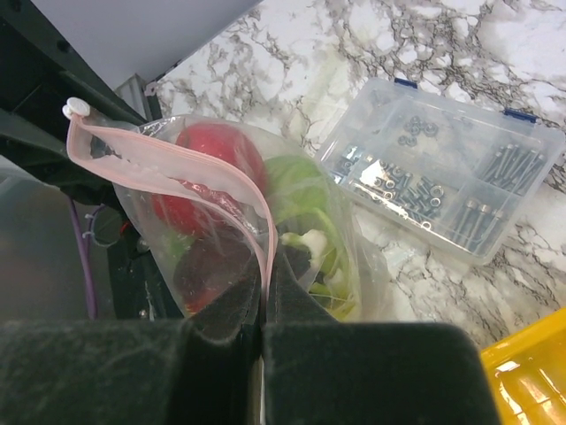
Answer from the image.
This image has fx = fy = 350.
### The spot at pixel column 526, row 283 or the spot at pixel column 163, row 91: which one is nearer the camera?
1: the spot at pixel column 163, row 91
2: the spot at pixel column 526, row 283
2

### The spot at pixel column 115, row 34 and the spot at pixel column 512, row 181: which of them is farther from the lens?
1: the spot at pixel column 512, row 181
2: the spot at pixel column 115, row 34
2

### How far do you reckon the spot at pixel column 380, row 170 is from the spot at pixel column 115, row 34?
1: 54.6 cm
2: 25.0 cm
1

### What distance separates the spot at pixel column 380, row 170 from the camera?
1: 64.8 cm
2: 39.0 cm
2

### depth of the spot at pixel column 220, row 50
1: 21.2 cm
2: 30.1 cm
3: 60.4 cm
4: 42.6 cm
3

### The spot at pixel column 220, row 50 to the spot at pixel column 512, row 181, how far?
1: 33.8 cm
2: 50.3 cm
2

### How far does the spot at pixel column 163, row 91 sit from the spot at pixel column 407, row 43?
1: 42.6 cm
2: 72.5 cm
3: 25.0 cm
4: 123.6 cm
1

